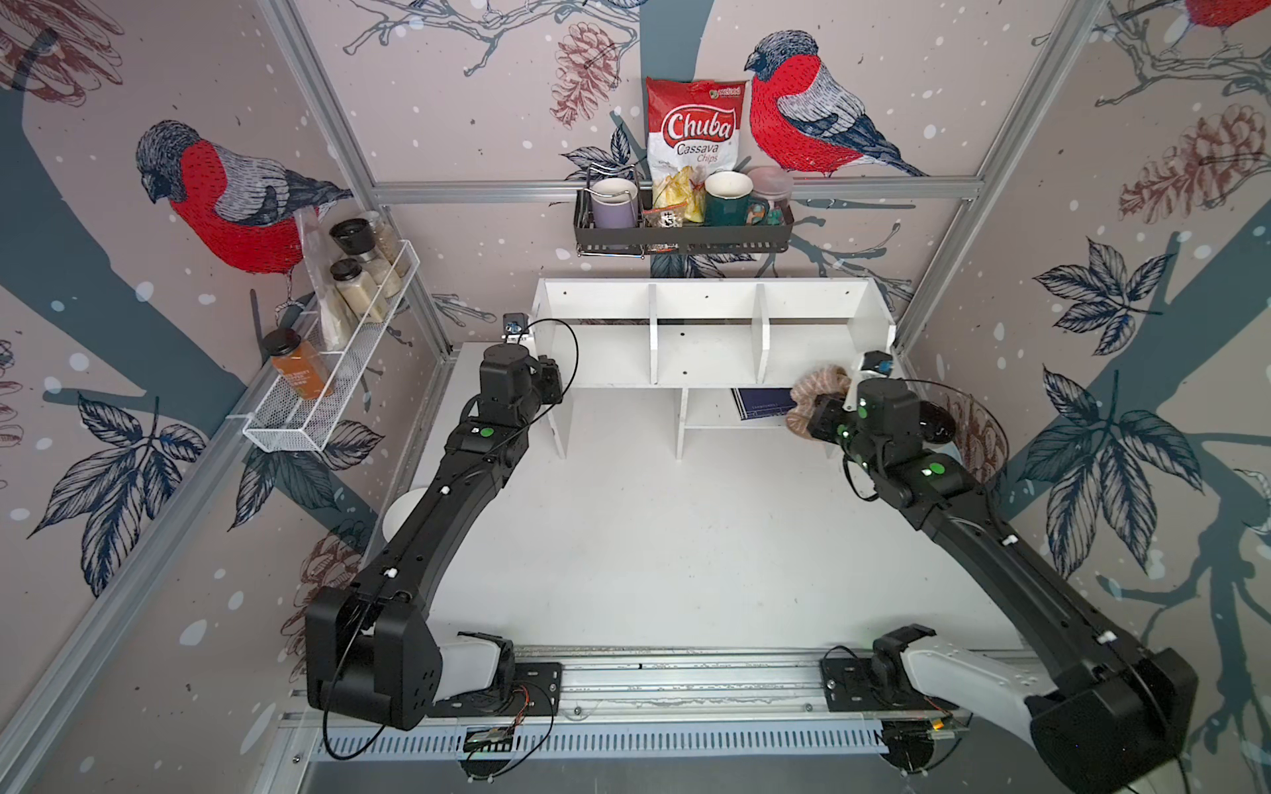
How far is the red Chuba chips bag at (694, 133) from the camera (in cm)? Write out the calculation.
True span ≈ 16.7 cm
Endpoints: (647, 133), (741, 133)
Apparent span = 741 - 647 = 94 px
Focal length ≈ 480 px
Depth = focal length · true span / apparent span = 480 · 16.7 / 94 = 85.3 cm
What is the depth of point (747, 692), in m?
0.747
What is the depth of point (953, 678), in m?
0.561
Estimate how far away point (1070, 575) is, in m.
0.789
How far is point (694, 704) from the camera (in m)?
0.734
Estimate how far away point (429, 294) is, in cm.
115.0
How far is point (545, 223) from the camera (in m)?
1.033
